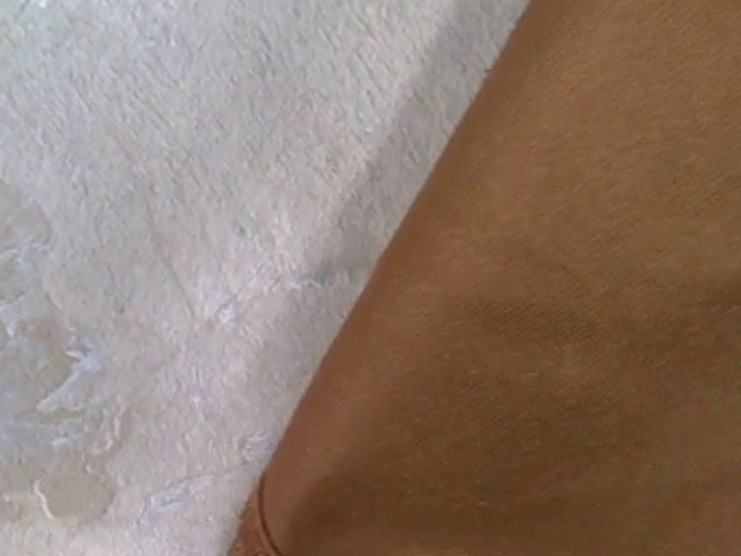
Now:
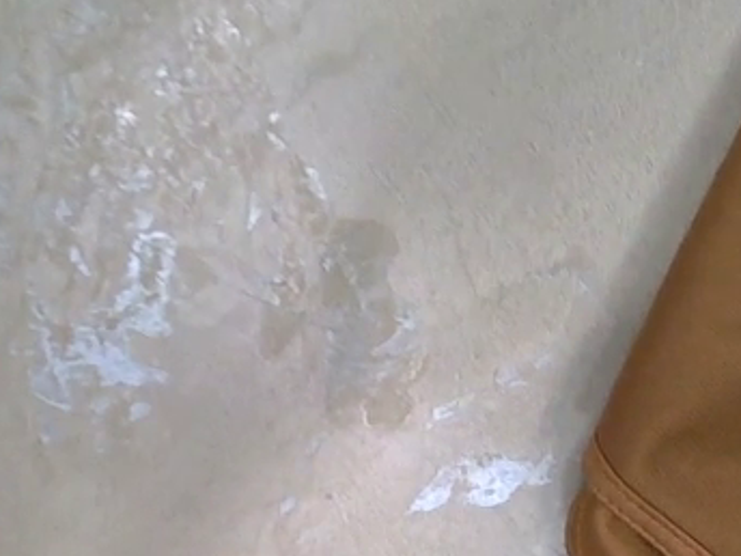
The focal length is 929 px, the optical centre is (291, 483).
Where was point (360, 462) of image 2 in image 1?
out of view
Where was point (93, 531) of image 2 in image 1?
out of view
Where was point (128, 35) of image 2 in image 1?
out of view
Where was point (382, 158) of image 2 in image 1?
out of view
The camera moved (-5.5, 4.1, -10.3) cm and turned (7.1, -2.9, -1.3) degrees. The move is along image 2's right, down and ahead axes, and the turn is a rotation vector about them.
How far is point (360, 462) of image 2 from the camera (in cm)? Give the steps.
Match in image 1: out of view, so can't triangulate
Estimated depth ≈ 26.6 cm
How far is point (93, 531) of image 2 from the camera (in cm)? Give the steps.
Match in image 1: out of view, so can't triangulate
Estimated depth ≈ 29.9 cm
